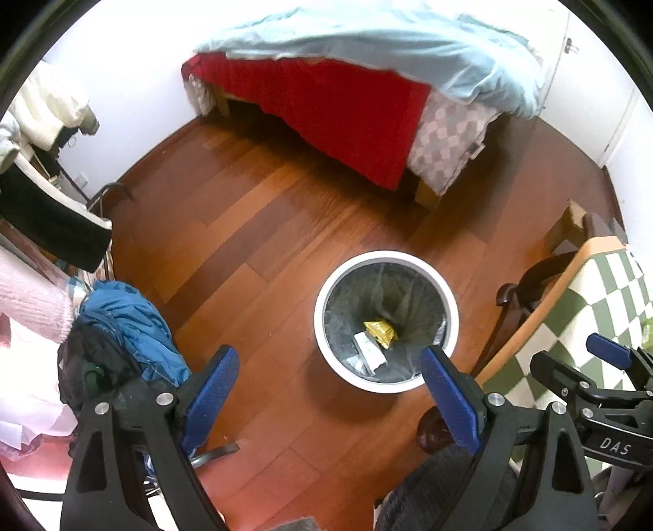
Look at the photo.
How far away from the viewer does the surface at (457, 315) sit? -> 0.39 metres
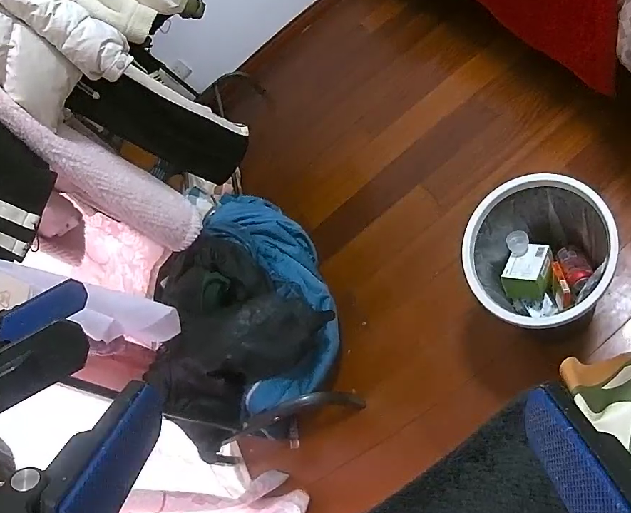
How far away from the viewer does the surface at (250, 173) sit? -> 1.54 metres
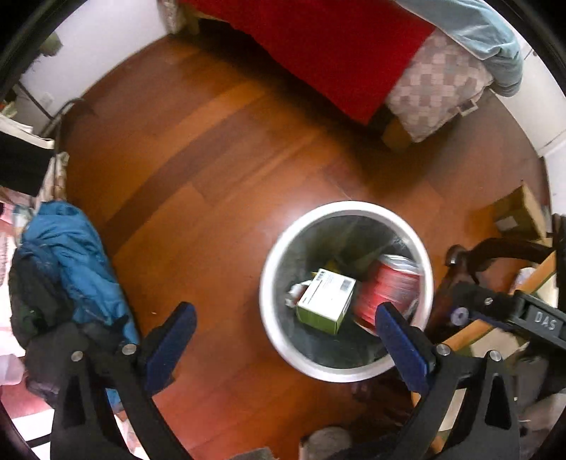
How far away from the viewer does the surface at (258, 127) sit? -> 0.62 metres
